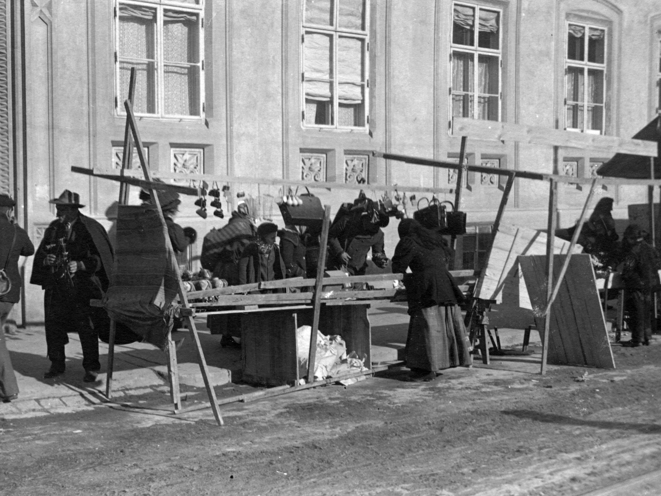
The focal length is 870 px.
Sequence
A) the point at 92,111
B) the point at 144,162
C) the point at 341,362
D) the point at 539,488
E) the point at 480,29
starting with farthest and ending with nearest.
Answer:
the point at 480,29
the point at 92,111
the point at 341,362
the point at 144,162
the point at 539,488

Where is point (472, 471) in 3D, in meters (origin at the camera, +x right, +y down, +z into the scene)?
(0.89, 1.40, 5.42)

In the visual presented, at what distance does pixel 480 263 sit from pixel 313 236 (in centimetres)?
530

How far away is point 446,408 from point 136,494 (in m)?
3.09

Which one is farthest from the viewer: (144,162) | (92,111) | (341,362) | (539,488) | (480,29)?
(480,29)

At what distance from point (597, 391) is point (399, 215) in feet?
9.47

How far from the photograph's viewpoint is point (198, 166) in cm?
1231

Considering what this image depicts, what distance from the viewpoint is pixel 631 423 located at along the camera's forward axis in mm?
6725

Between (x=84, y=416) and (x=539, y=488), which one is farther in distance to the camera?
(x=84, y=416)

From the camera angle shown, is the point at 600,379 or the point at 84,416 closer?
the point at 84,416

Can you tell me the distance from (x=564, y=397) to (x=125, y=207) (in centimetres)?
414

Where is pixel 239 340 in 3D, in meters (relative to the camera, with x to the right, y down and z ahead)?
(-1.05, 1.06, 9.95)

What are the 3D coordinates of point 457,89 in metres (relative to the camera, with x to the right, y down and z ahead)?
(2.22, -2.76, 15.14)

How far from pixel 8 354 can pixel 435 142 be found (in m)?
8.77

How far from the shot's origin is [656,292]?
11.4 metres

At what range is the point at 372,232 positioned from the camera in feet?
32.6

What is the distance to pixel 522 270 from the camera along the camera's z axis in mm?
8990

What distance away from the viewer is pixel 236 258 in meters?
9.63

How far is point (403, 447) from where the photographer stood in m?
5.99

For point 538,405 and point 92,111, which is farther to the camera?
point 92,111

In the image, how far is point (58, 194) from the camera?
1096 centimetres

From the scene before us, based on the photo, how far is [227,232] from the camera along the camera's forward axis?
32.0ft

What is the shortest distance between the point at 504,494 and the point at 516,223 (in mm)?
10819
